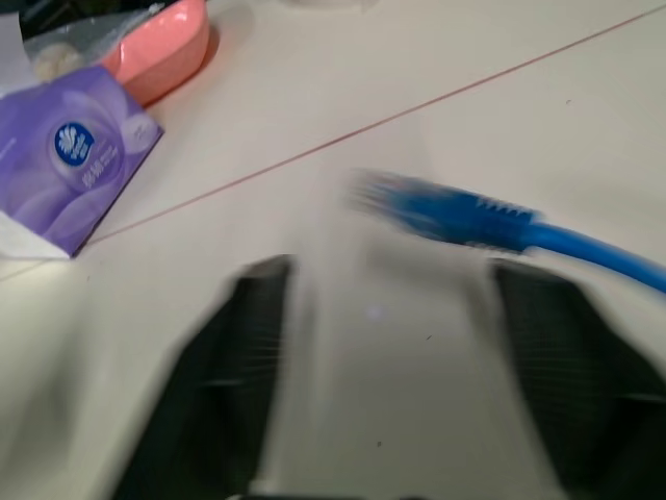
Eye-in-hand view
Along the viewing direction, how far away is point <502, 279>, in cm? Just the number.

9.3

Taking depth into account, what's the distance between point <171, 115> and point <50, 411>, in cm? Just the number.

22.9

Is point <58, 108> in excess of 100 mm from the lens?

Yes.

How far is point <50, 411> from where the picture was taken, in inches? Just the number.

6.9

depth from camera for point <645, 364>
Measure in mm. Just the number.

65

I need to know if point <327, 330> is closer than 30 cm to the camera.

Yes.

